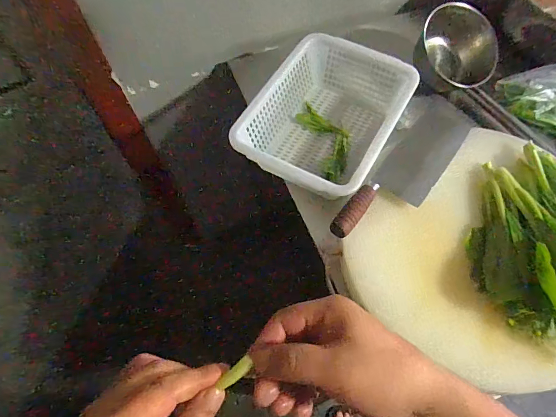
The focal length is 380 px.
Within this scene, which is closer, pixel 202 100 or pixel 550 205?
pixel 550 205

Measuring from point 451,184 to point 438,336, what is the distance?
8.94 inches

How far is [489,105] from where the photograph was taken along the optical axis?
0.72 meters

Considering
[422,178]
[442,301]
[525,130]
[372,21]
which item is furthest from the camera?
[372,21]

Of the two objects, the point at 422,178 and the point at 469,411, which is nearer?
the point at 469,411

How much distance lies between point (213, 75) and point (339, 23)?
314 millimetres

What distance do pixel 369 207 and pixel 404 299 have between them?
5.67 inches

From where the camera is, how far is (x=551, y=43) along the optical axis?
0.69m

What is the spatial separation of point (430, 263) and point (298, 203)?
23.4cm

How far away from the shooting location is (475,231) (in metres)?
0.55

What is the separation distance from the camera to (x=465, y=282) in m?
0.52

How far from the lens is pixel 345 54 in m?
0.73

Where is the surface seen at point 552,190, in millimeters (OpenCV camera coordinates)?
(405, -26, 544)

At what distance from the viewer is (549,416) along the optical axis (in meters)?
1.20

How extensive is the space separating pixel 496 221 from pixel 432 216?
3.55 inches

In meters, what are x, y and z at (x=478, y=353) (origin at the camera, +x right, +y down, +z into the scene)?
(0.268, 0.193, 0.486)

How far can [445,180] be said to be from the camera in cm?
58.2

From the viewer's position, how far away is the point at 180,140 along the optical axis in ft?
3.04

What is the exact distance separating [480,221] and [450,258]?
0.07 m

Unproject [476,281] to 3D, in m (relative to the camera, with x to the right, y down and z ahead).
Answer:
(0.276, 0.101, 0.512)

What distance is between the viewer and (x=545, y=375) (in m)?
0.46

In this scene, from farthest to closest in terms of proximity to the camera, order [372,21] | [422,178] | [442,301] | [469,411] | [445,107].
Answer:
[372,21], [445,107], [422,178], [442,301], [469,411]
